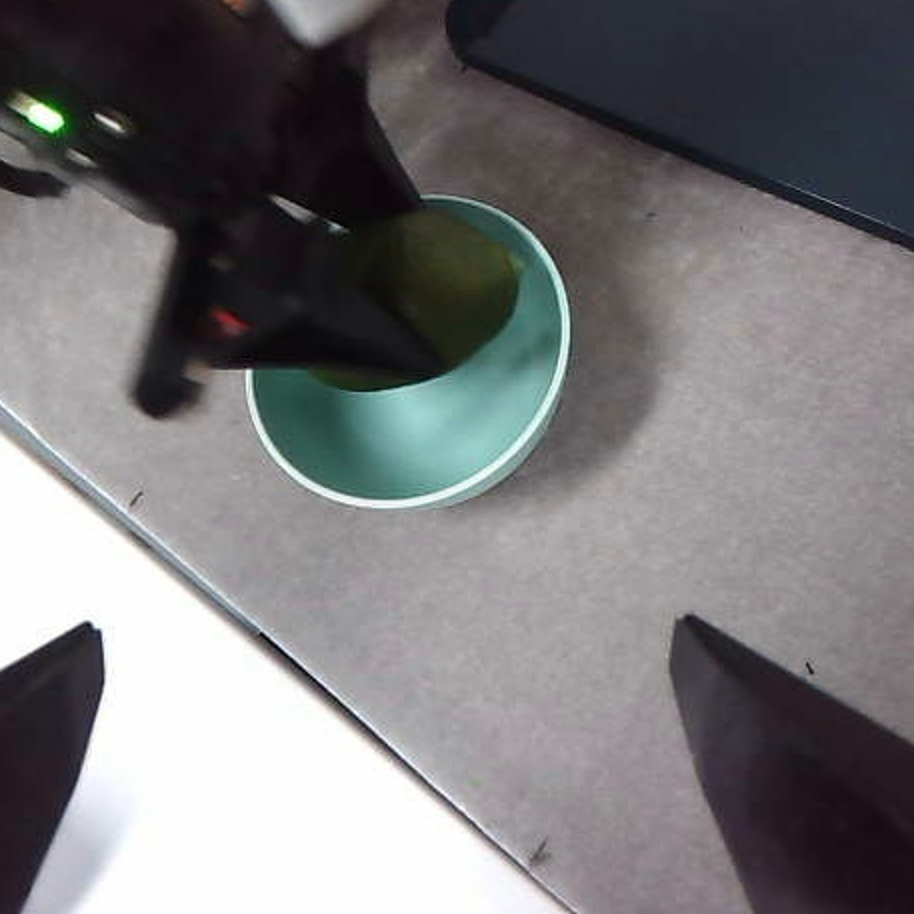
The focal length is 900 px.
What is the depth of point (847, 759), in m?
0.084
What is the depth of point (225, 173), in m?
0.223
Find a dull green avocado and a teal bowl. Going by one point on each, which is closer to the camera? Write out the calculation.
Dull green avocado: at (437, 273), depth ~ 28.0 cm
Teal bowl: at (437, 443), depth ~ 35.4 cm
Comparison: 28.0 < 35.4
Closer: dull green avocado
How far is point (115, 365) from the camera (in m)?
0.428
